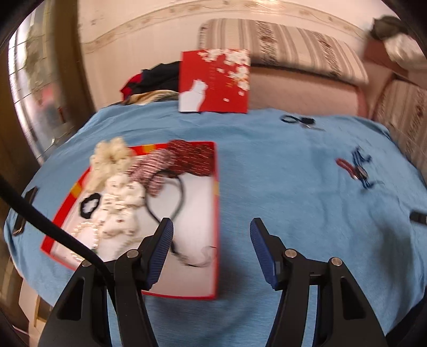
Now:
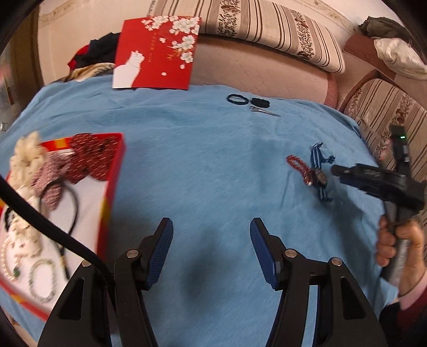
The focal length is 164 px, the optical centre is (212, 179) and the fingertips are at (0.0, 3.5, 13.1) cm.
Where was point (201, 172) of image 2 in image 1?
[280, 171]
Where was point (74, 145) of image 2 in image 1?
[172, 147]
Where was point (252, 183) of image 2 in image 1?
[316, 177]
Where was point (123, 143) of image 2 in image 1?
[216, 149]
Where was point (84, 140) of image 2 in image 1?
[181, 145]
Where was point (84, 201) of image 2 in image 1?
[188, 189]
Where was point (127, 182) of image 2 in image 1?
[224, 178]
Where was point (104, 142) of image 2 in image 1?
[200, 147]
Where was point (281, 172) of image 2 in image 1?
[333, 170]
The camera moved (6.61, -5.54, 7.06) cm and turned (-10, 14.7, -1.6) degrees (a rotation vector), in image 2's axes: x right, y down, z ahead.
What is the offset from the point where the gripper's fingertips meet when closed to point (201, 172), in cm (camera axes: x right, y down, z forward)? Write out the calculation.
Same point in image 1: (280, 171)
Lens distortion: too large to triangulate
Estimated depth ≈ 23.2 cm
Right of the camera = (x − centre x) × depth / focal length = (201 − 212) × 23.2 / 164 = -1.6 cm
Down from the camera = (y − centre y) × depth / focal length = (172 − 179) × 23.2 / 164 = -1.0 cm
From the fingertips = (right, down, depth) − fingertips = (-1.6, -1.0, 23.2) − (0.0, 3.5, 13.1) = (-1.6, -4.5, 10.1) cm
Between the fingers? no
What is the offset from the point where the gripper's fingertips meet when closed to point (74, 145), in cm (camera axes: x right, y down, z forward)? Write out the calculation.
Same point in image 1: (172, 147)
Lens distortion: too large to triangulate
Estimated depth ≈ 17.2 cm
Right of the camera ≈ -20.2 cm
Down from the camera ≈ -5.0 cm
From the fingertips = (right, down, depth) − fingertips = (-20.2, -5.0, 17.2) − (0.0, 3.5, 13.1) = (-20.2, -8.5, 4.1) cm
Between the fingers? no
